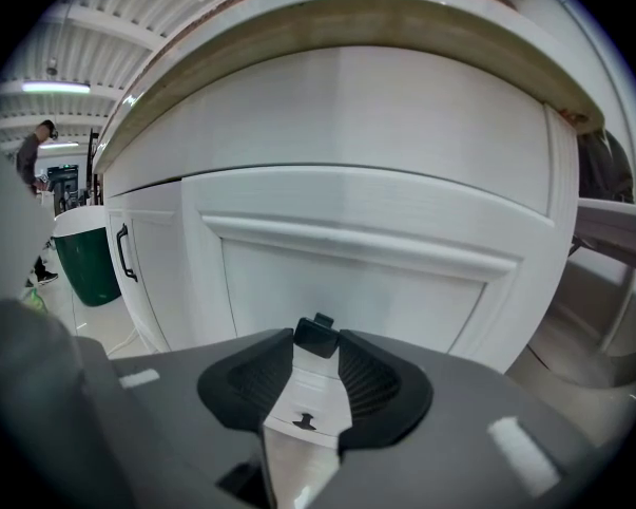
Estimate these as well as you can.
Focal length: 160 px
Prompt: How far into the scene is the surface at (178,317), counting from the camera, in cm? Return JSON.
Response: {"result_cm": 19.0}

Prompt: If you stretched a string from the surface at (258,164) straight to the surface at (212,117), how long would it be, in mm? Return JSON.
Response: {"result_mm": 72}

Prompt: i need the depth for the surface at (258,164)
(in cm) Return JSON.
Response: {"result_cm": 9.4}

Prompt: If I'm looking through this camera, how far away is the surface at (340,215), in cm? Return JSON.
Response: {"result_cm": 8.8}

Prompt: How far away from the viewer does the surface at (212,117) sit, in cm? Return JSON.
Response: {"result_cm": 9.3}

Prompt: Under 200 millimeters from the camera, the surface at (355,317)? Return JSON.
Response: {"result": true}

